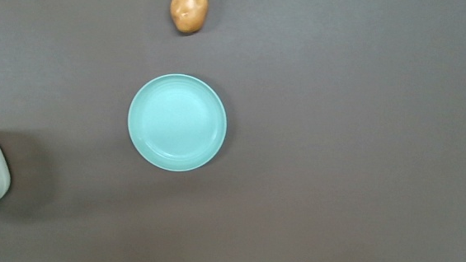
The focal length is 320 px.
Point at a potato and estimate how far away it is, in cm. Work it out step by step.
Location: (189, 3)
Opposite edges: (172, 1), (207, 10)
Apparent size = sqrt((207 - 172)^2 + (10 - 1)^2) = 36 px
Physical size ≈ 6.4 cm
Depth = focal length * physical size / apparent size = 320 * 6.4 / 36 = 56.9 cm
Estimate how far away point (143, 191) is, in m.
0.699
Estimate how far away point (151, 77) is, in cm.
64.1
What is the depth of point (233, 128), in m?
0.662
